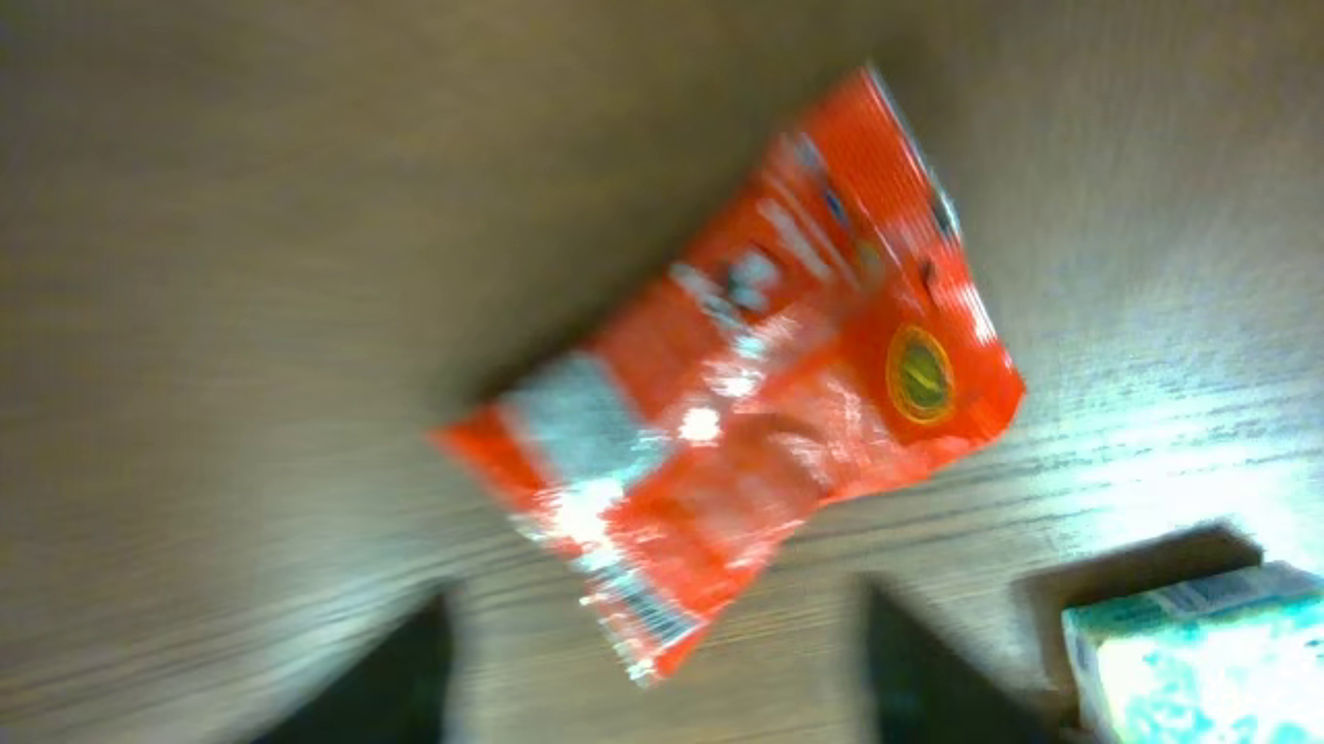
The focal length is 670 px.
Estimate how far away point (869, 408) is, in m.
0.189
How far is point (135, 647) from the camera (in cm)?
25.1
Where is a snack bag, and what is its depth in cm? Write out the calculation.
Position in the image: (797, 375)
Opposite edges: (562, 555), (957, 228)
Size in pixels = √((957 − 562)² + (555 − 228)²) = 513 px
True size ≈ 14.9 cm
Distance = focal length × true size / size in pixels = 670 × 14.9 / 513 = 19.5 cm
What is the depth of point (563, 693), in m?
0.253
